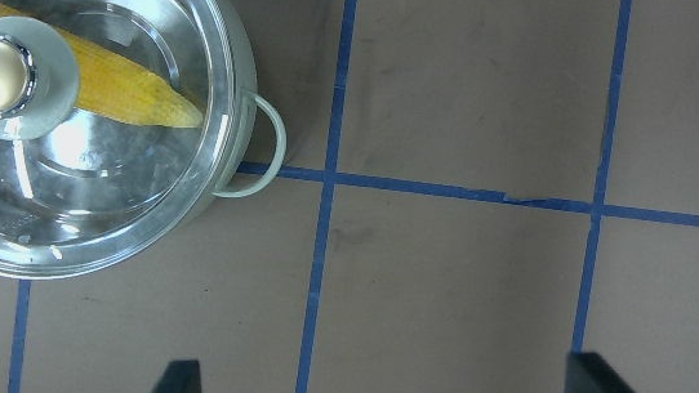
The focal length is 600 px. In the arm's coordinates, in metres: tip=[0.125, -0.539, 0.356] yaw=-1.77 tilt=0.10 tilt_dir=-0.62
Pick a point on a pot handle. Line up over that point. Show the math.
Pot handle: pixel (261, 183)
Going straight down, the gripper lands at: (332, 217)
Gap right in the image ≈ -0.050 m
Gap up in the image ≈ 0.037 m
Image right, in the arm's axes = (cos(yaw), sin(yaw)) = (cos(-1.77), sin(-1.77)) = (-0.198, -0.980)
Image up, in the arm's axes = (-sin(yaw), cos(yaw)) = (0.980, -0.198)
Move = gap right × image right + gap up × image up = -0.050 × (-0.198, -0.980) + 0.037 × (0.980, -0.198) = (0.046, 0.042) m
Target = tip + move = (0.125, -0.539) + (0.046, 0.042) = (0.171, -0.497) m
Distance to move = √(0.046² + 0.042²) = 0.062 m
Lined up already (within 0.02 m)? 0.062 ≥ 0.02, so no
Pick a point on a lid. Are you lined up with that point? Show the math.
Lid: pixel (78, 71)
Going straight down, the gripper lands at: (332, 217)
Gap right in the image ≈ -0.149 m
Gap up in the image ≈ 0.105 m
Image right, in the arm's axes = (cos(yaw), sin(yaw)) = (cos(-1.77), sin(-1.77)) = (-0.198, -0.980)
Image up, in the arm's axes = (-sin(yaw), cos(yaw)) = (0.980, -0.198)
Move = gap right × image right + gap up × image up = -0.149 × (-0.198, -0.980) + 0.105 × (0.980, -0.198) = (0.132, 0.125) m
Target = tip + move = (0.125, -0.539) + (0.132, 0.125) = (0.257, -0.414) m
Distance to move = √(0.132² + 0.125²) = 0.182 m
Lined up (within 0.02 m)? 0.182 ≥ 0.02, so no
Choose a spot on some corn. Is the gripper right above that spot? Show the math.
Corn: pixel (120, 90)
Going straight down, the gripper lands at: (332, 217)
Gap right in the image ≈ -0.147 m
Gap up in the image ≈ 0.101 m
Image right, in the arm's axes = (cos(yaw), sin(yaw)) = (cos(-1.77), sin(-1.77)) = (-0.198, -0.980)
Image up, in the arm's axes = (-sin(yaw), cos(yaw)) = (0.980, -0.198)
Move = gap right × image right + gap up × image up = -0.147 × (-0.198, -0.980) + 0.101 × (0.980, -0.198) = (0.128, 0.124) m
Target = tip + move = (0.125, -0.539) + (0.128, 0.124) = (0.253, -0.415) m
Distance to move = √(0.128² + 0.124²) = 0.178 m
Lined up (within 0.02 m)? 0.178 ≥ 0.02, so no
